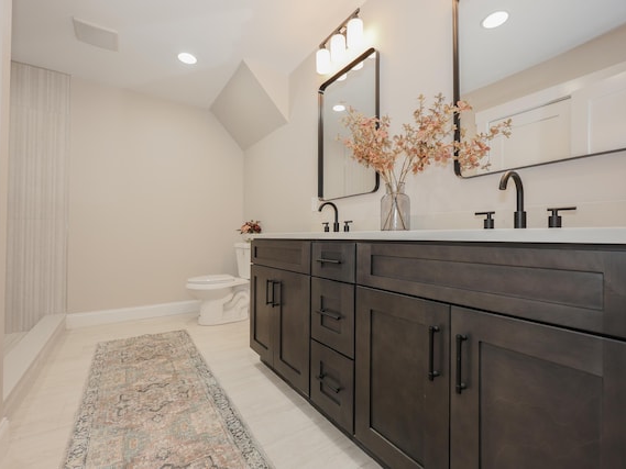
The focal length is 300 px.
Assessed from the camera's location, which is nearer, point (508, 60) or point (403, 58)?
point (508, 60)

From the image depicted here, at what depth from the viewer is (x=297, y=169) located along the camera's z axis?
2.61m

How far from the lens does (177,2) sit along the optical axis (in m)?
1.97

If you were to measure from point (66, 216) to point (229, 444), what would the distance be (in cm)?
273

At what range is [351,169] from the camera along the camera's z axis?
2001mm

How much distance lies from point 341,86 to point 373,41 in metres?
0.35

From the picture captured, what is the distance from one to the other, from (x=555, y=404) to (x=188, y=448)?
1.28m

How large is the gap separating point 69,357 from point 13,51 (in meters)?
2.54

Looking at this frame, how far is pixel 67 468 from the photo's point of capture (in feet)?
3.64

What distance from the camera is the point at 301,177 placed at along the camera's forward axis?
8.37 feet

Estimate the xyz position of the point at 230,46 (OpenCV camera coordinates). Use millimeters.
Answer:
(-677, -1542, 2417)

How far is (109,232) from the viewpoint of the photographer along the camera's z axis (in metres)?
2.98

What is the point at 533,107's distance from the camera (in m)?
1.13

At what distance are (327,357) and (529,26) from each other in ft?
5.13

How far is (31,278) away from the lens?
2645 millimetres

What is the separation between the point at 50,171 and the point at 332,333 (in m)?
3.06

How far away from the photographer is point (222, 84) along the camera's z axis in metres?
2.97

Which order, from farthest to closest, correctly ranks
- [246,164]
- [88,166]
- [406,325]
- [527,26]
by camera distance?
1. [246,164]
2. [88,166]
3. [527,26]
4. [406,325]

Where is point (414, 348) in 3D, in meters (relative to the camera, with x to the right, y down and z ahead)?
(0.32, 0.36, 0.92)

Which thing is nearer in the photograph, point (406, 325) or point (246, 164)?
point (406, 325)

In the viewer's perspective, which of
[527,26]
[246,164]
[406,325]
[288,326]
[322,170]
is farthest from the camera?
[246,164]

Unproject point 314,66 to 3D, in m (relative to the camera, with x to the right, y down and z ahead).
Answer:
(0.01, -1.37, 2.40)

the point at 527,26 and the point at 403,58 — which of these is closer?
the point at 527,26
